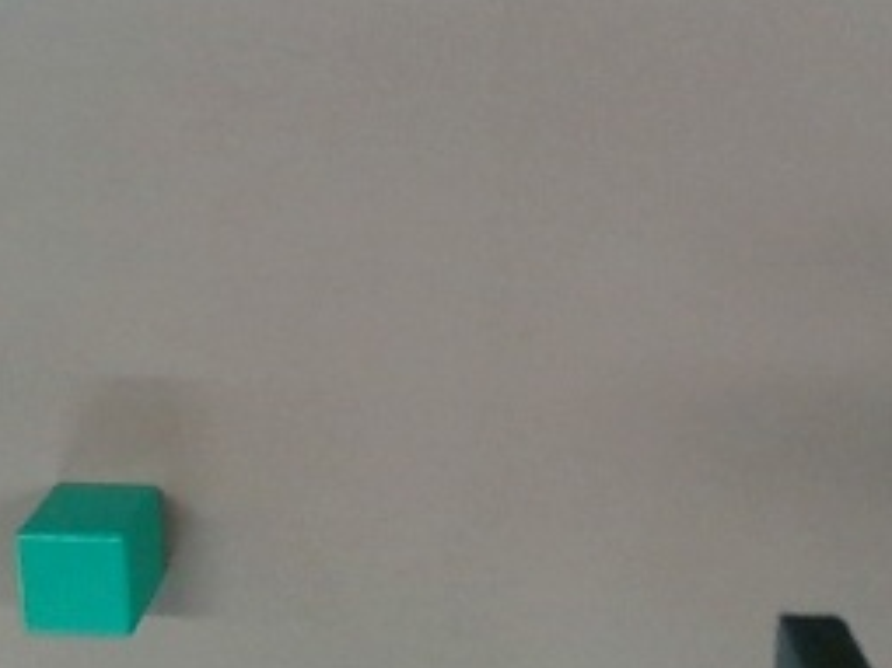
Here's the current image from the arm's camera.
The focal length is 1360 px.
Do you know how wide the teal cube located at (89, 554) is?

Just about 2.5 inches.

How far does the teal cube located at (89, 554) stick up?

I'd say 2.0 inches.

